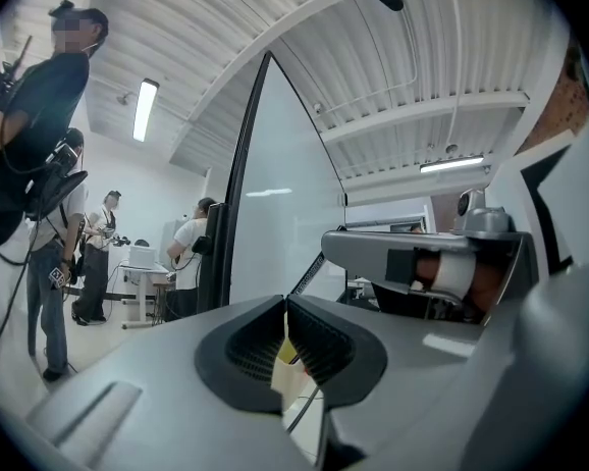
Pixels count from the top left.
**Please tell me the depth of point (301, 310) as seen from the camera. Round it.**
0.1 m

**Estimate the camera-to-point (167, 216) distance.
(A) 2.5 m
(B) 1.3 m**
(A)

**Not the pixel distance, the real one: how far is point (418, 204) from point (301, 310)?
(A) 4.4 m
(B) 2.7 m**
(A)

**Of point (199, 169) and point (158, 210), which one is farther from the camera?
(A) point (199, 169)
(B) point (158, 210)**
(A)

